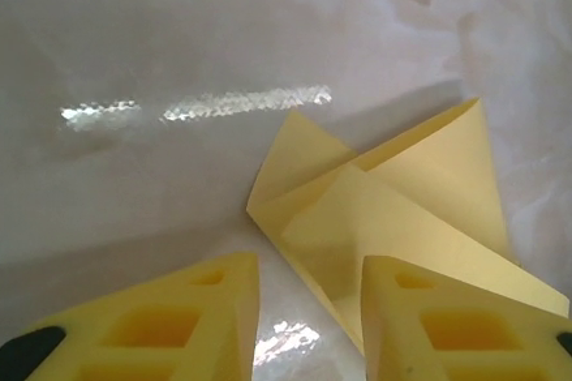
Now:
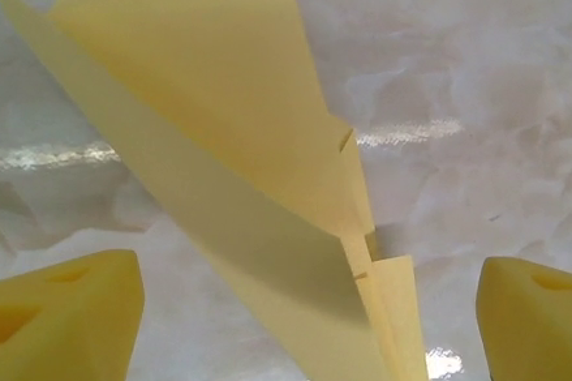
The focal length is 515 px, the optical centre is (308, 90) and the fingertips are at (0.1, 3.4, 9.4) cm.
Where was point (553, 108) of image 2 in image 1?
out of view
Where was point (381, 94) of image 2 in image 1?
[536, 223]
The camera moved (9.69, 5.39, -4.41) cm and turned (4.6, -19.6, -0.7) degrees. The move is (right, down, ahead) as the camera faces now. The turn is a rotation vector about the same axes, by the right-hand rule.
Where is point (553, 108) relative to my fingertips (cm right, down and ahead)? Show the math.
Same point in image 1: out of view, so can't triangulate
Depth ≈ 18.4 cm
Right of the camera = (x − centre x) × depth / focal length = (553 − 308) × 18.4 / 515 = 8.8 cm
Down from the camera = (y − centre y) × depth / focal length = (108 − 90) × 18.4 / 515 = 0.6 cm
From the fingertips = (right, down, depth) − fingertips = (8.8, 0.6, 18.4) − (0.1, 3.4, 9.4) = (8.7, -2.8, 9.0) cm
Between the fingers? no
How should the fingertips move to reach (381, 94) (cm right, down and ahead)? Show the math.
Same point in image 1: (536, 223)
Lens distortion: small
Without the rotation = (536, 223) rotated by (-4.6, 19.6, 0.7) degrees = (806, 315)
Disparity in x = 806 − 381 = 425 px
Pixels from centre = 806 − 308 = 498 px
Depth = (focal length × move right − pixels from centre × move ahead) / disparity = (515 × 9.69 − 498 × (-4.41)) / 425 = (4990.35 − (-2196.18)) / 425 = 7186.53 / 425 = 16.9 cm
Right of the camera = (x − centre x) × depth / focal length = (381 − 308) × 16.9 / 515 = 2.4 cm
Down from the camera = (y − centre y) × depth / focal length = (94 − 90) × 16.9 / 515 = 0.1 cm
From the fingertips = (right, down, depth) − fingertips = (2.4, 0.1, 16.9) − (0.1, 3.4, 9.4) = (2.3, -3.3, 7.5) cm
Between the fingers? no
